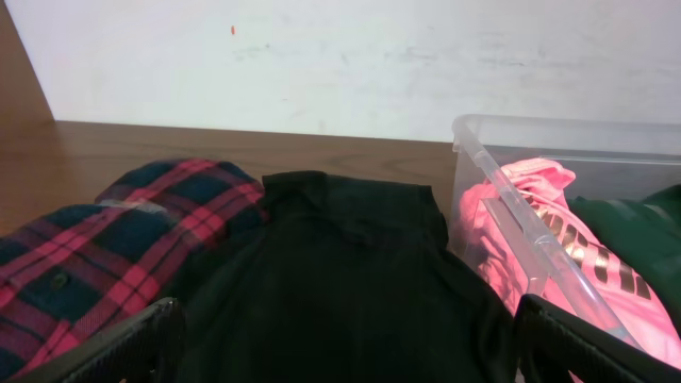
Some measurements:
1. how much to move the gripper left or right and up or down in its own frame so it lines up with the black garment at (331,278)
left 0.3 in, then down 4.3 in
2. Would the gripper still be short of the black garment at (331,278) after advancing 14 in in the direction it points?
no
